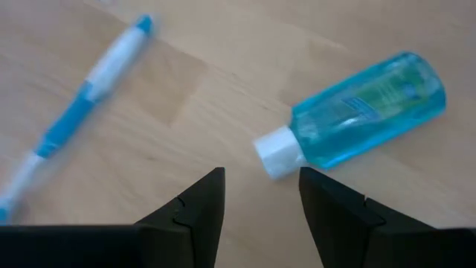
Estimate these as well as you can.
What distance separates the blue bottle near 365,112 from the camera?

12 centimeters.

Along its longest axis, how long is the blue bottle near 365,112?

10 centimeters.

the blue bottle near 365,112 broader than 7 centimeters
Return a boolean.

False

